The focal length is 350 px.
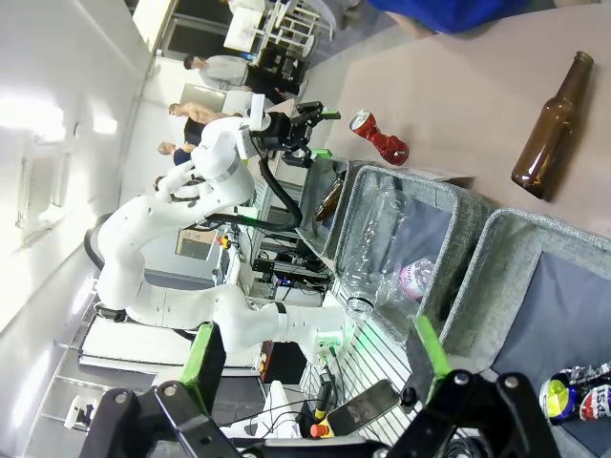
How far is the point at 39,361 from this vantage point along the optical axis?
249.8 cm

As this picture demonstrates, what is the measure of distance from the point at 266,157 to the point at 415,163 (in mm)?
324

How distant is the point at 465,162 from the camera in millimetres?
503

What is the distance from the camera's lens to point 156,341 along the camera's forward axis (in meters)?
3.601

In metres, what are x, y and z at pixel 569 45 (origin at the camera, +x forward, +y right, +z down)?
(0.312, 0.352, -0.255)

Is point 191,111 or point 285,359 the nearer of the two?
point 285,359

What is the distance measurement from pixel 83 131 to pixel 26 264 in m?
1.578

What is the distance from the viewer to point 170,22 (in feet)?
15.048

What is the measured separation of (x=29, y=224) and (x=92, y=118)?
61.09 inches

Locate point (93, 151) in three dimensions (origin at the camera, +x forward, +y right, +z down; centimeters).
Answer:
(343.7, -249.6, -98.9)

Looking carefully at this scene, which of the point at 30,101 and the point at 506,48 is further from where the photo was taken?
the point at 30,101

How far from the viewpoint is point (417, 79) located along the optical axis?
0.655 metres

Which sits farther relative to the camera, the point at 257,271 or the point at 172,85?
the point at 172,85

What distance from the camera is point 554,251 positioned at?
1.057 feet

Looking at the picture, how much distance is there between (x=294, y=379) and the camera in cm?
230.9

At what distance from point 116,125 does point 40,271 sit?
7.936 feet

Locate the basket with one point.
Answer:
(496, 258)

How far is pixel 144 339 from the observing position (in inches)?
140.32
